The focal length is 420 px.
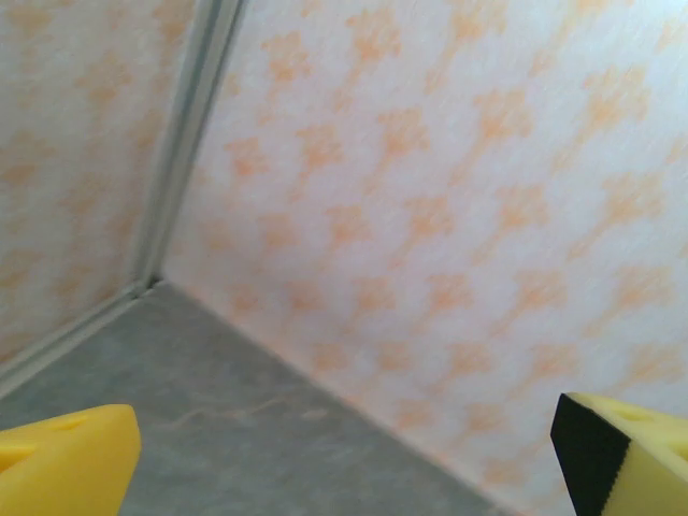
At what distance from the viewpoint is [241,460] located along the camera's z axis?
456 mm

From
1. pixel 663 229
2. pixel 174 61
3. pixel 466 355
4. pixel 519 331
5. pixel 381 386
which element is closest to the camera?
pixel 663 229

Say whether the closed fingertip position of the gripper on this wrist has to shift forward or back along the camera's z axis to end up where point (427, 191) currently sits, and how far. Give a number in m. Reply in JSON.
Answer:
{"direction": "forward", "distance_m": 0.352}

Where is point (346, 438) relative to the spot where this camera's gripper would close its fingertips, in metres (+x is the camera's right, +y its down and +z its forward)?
(0.009, 0.195, 0.446)

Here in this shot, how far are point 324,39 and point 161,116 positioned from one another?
0.199m

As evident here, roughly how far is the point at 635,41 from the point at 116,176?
50.4cm

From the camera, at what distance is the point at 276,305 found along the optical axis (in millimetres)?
576

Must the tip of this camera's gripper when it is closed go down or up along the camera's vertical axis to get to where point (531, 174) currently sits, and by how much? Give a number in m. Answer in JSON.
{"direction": "up", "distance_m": 0.116}

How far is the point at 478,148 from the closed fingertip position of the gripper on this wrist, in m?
0.374

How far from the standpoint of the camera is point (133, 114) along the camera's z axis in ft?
1.399

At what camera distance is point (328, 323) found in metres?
0.559

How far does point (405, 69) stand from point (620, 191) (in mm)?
230

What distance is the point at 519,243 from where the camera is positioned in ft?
1.433

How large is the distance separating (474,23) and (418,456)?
1.693ft

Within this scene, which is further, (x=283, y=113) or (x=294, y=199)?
(x=294, y=199)

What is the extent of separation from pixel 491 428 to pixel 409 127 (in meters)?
0.394

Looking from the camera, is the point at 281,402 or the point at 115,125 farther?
the point at 281,402

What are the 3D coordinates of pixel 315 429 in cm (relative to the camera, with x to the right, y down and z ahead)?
(-2.9, 21.3, 52.8)

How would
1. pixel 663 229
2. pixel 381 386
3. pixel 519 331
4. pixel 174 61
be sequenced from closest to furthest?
pixel 663 229 → pixel 174 61 → pixel 519 331 → pixel 381 386

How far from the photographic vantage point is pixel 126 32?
36.0cm

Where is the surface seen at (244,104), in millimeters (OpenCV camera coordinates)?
(-105, -172, 471)

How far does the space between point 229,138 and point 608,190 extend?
15.80 inches

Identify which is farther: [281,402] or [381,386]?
[381,386]

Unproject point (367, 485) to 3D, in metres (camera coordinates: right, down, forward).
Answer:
(0.034, 0.270, 0.502)

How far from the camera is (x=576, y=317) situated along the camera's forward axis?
1.474 feet

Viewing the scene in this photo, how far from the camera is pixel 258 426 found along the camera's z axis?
0.495 m

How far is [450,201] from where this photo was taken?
0.442 meters
